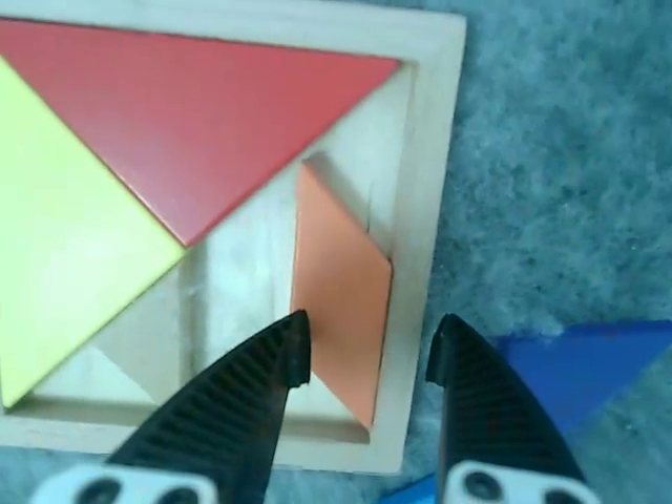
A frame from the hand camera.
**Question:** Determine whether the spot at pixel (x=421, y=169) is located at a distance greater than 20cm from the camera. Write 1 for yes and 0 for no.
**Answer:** 0

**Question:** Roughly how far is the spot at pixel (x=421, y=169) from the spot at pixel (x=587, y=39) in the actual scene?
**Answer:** 5.0cm.

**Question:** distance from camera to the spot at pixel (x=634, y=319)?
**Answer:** 13.4cm.

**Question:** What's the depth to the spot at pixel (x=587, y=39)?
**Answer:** 11.6cm.

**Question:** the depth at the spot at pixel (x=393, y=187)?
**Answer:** 12.5cm.

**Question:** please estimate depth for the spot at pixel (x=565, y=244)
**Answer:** 12.9cm.

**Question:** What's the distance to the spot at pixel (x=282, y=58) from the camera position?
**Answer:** 11.4cm.

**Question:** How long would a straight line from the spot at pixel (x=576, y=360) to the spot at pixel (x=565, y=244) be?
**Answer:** 3.3cm.

